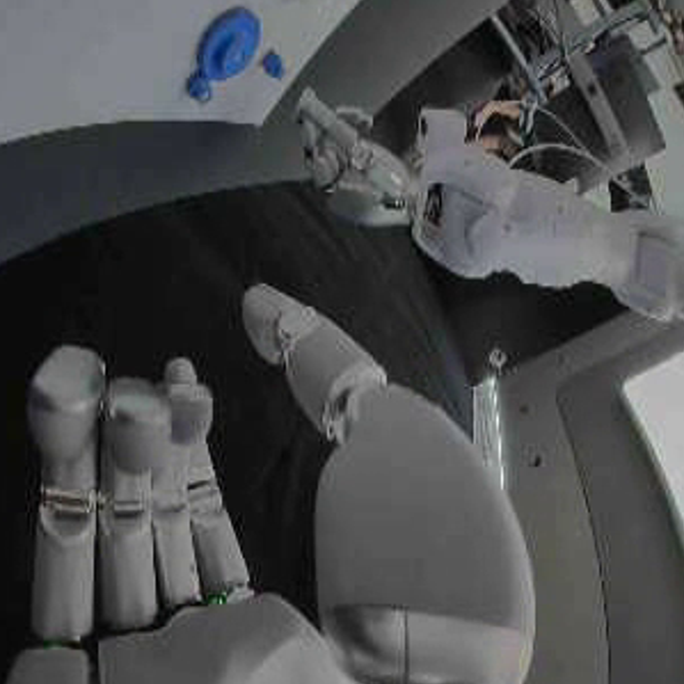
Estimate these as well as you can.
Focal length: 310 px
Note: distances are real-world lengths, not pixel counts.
Q1. So how far is pixel (12, 223) from pixel (234, 131)?
A1. About 28.1 cm

Q2. So how far is pixel (90, 177) from pixel (133, 158)?
A2. About 4.9 cm

Q3. So how far is pixel (177, 122) from pixel (259, 106)?
A3. About 12.6 cm

Q4. Is pixel (133, 158) in excess of 11 cm from the lens? Yes or no?
A4. Yes

